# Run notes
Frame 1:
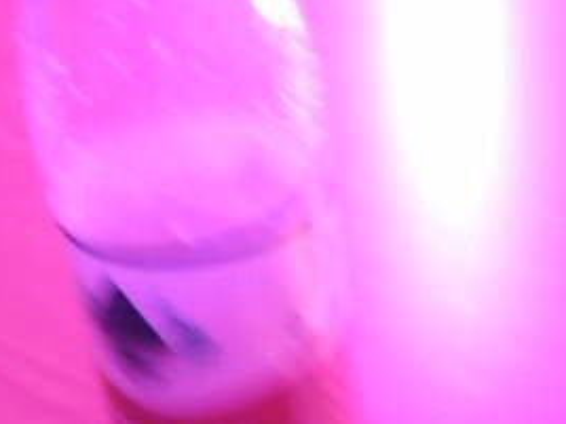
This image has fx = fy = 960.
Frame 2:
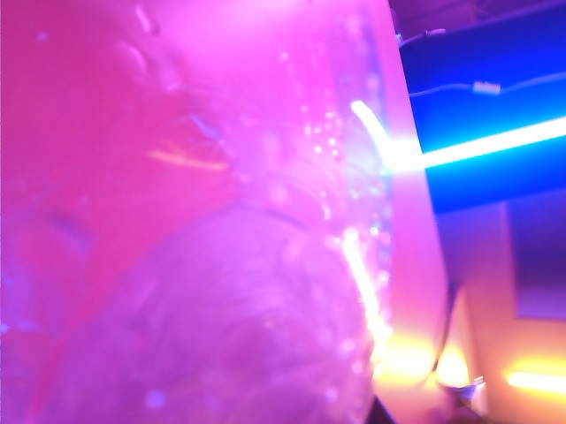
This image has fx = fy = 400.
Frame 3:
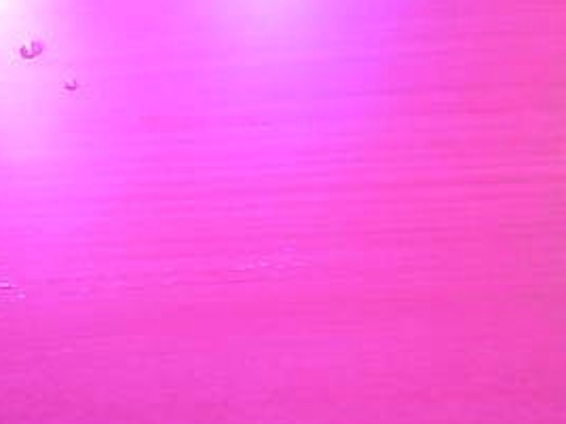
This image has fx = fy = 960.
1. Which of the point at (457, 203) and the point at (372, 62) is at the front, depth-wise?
the point at (457, 203)
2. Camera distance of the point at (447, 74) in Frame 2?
1.067m
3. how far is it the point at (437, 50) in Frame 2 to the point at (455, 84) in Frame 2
0.100m
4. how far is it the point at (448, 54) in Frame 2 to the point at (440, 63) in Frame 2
0.028m
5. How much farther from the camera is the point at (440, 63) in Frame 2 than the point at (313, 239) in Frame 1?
0.851m
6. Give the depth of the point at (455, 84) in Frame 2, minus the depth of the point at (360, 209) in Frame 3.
0.781m
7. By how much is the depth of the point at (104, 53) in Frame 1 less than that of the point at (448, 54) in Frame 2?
0.872m
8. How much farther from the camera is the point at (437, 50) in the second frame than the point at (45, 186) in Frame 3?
0.768m
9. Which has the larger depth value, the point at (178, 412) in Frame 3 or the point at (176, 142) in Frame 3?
the point at (176, 142) in Frame 3
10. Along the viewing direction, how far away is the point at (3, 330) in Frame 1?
0.400m
